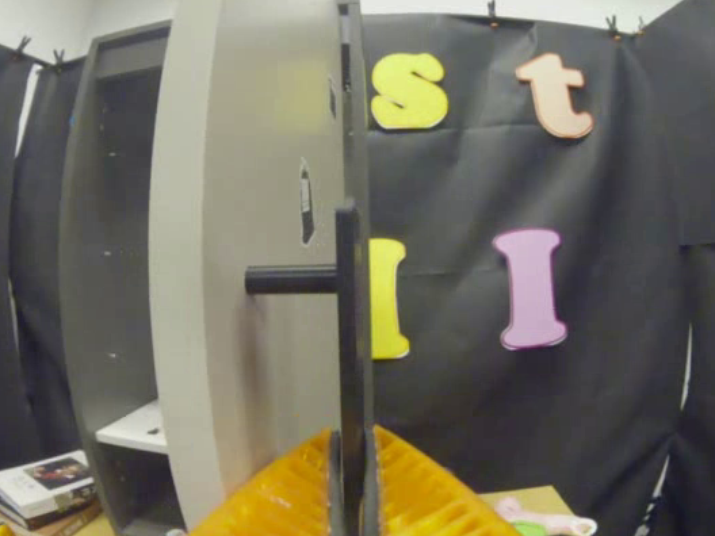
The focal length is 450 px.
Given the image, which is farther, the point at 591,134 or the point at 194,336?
the point at 591,134

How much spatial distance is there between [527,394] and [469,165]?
645 millimetres

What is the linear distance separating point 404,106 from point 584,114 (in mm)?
498

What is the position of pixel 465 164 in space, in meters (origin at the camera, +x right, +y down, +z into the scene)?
(0.265, -0.287, 1.017)

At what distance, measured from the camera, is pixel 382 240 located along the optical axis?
99.7 centimetres

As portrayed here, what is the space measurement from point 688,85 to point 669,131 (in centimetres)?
17.0

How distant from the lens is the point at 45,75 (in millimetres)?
994

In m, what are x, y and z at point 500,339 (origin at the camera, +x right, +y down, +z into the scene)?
(0.333, 0.188, 0.962)

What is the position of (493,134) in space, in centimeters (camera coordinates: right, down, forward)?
(34.6, -38.0, 101.4)

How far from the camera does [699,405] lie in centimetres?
85.1

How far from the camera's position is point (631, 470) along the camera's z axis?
0.906 metres

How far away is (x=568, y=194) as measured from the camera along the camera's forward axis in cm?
97.7

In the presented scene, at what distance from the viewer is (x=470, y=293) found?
97.7cm

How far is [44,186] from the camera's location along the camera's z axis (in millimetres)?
963

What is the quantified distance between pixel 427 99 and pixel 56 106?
1.083 meters

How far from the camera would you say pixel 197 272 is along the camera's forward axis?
0.111 metres

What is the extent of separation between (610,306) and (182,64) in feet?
3.581

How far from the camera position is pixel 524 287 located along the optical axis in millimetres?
964

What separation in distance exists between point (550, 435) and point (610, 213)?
2.129ft
